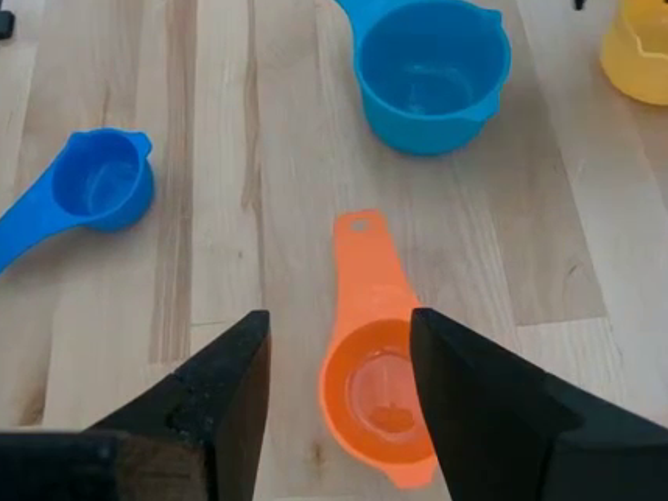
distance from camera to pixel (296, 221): 31.8 cm
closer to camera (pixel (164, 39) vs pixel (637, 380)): pixel (637, 380)
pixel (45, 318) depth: 31.3 cm
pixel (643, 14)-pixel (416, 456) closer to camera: pixel (416, 456)
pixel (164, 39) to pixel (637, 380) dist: 38.5 cm
